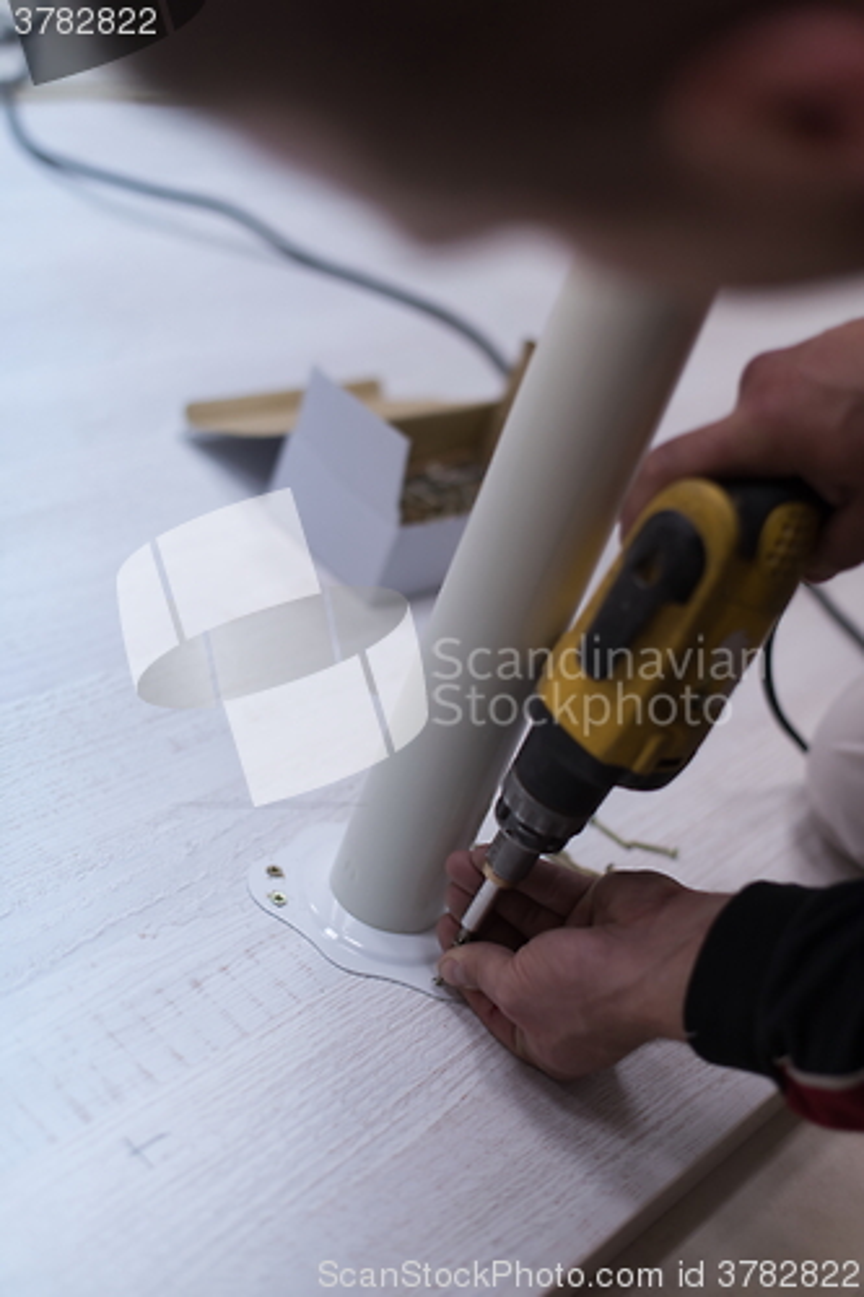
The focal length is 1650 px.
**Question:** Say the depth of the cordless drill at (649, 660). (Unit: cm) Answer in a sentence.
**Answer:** The z-distance from the camera to the cordless drill at (649, 660) is 65.2 cm.

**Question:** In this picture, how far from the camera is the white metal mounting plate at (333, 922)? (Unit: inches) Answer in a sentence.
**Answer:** In this image, the depth of the white metal mounting plate at (333, 922) is roughly 31.6 in.

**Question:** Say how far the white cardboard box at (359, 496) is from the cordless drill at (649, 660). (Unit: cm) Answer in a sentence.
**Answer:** A string stretched from the white cardboard box at (359, 496) to the cordless drill at (649, 660) would measure 33.8 cm.

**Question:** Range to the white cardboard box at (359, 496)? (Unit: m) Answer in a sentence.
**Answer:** From the lens, the white cardboard box at (359, 496) is about 0.951 m away.

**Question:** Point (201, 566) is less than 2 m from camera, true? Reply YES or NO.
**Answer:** YES

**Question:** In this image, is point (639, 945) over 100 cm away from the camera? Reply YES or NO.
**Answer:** NO

